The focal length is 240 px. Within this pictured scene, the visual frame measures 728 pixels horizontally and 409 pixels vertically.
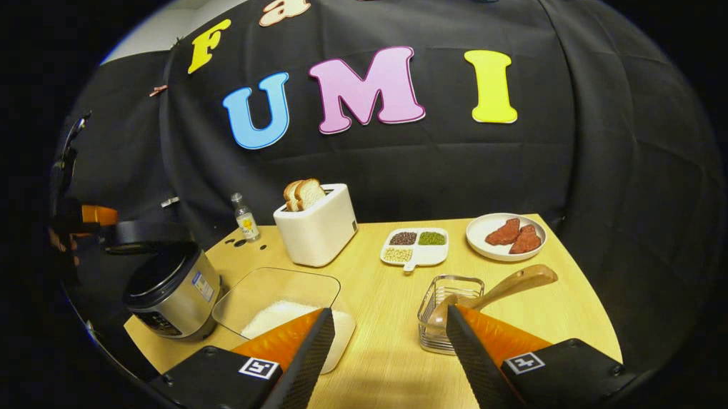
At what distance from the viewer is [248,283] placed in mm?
361

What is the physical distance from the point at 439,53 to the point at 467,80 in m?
0.141

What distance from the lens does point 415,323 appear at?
31.6cm

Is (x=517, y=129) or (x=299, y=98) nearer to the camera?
(x=517, y=129)

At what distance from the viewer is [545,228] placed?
47.8 cm

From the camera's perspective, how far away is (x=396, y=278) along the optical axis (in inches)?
17.49

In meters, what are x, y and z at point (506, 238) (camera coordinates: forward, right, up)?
(0.458, 0.335, -0.089)

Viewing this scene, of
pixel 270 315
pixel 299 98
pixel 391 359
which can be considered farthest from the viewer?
pixel 299 98

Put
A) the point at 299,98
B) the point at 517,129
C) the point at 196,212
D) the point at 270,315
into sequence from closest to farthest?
the point at 270,315
the point at 517,129
the point at 299,98
the point at 196,212

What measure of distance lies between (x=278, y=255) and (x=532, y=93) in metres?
1.034

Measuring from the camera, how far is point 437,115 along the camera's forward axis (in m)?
0.649

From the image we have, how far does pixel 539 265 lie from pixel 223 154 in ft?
3.518

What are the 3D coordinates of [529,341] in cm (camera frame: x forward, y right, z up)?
(6.9, 7.8, -7.6)

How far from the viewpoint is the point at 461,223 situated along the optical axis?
607 mm

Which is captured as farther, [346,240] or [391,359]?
[346,240]

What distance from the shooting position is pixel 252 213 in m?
0.911

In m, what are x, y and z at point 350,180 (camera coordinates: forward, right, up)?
(0.783, -0.047, 0.095)

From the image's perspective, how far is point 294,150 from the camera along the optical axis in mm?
777

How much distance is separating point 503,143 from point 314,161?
2.144 ft

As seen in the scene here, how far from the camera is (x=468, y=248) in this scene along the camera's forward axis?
1.595 ft

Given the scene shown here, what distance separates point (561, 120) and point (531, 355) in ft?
2.994

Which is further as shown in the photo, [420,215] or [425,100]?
[420,215]

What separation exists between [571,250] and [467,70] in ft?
2.886
